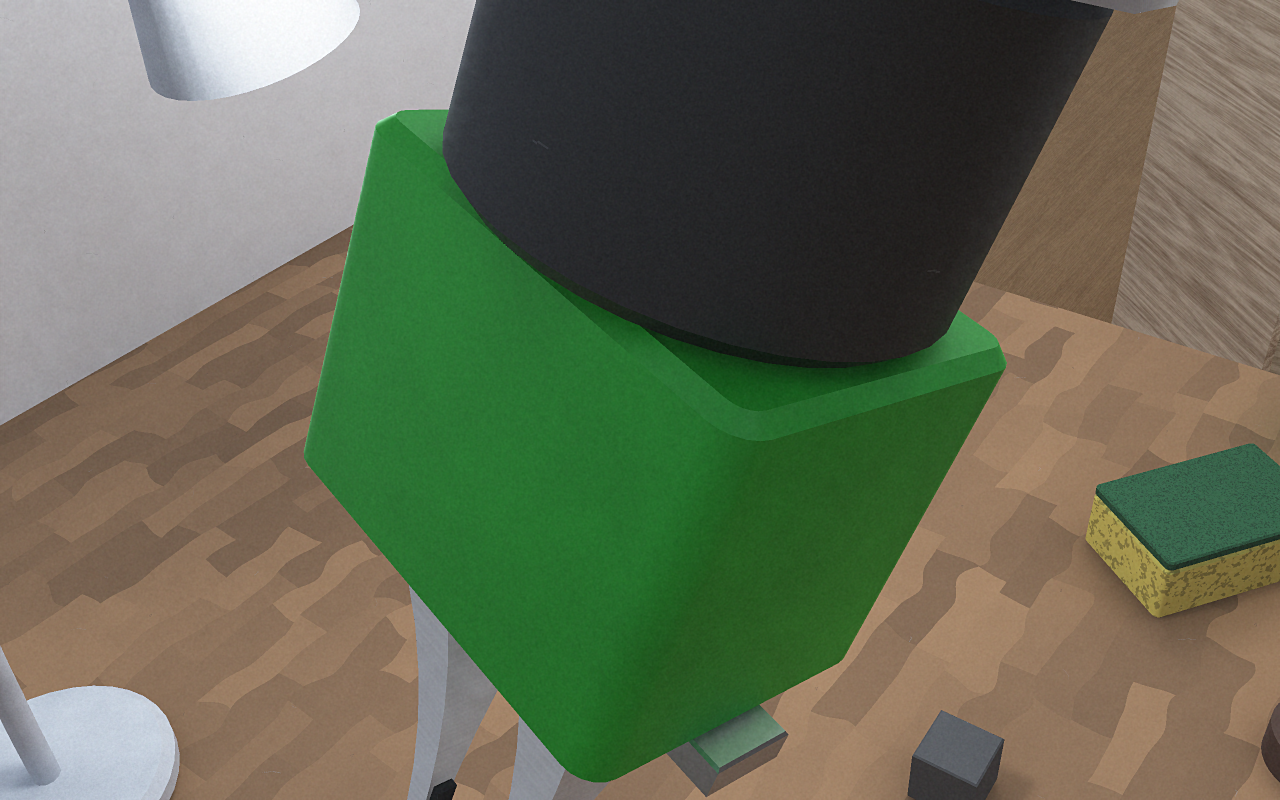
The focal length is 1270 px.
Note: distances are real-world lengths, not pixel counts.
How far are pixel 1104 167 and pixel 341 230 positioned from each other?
2334mm

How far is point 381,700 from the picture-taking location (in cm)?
64.4

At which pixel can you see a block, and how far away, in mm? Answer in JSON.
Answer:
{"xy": [955, 761], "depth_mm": 561}

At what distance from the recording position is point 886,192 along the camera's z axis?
0.433ft

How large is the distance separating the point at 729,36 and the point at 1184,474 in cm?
63.7

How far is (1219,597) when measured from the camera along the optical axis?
0.665 m

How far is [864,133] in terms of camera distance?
127mm

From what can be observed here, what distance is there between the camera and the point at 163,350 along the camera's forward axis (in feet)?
2.987

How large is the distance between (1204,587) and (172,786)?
522mm

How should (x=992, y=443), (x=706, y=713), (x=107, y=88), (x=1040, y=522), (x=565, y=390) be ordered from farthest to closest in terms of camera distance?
(x=107, y=88) > (x=992, y=443) > (x=1040, y=522) > (x=706, y=713) > (x=565, y=390)

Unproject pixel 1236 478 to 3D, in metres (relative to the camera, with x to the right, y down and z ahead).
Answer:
(0.320, 0.042, 0.682)

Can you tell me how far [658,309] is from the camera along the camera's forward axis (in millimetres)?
138

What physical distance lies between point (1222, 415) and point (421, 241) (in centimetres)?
73.6

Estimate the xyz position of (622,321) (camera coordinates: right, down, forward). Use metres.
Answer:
(-0.002, -0.009, 0.144)

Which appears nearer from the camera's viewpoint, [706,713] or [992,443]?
[706,713]

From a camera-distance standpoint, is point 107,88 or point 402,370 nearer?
point 402,370

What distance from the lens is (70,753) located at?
0.606 metres

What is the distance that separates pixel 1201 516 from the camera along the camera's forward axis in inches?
26.01
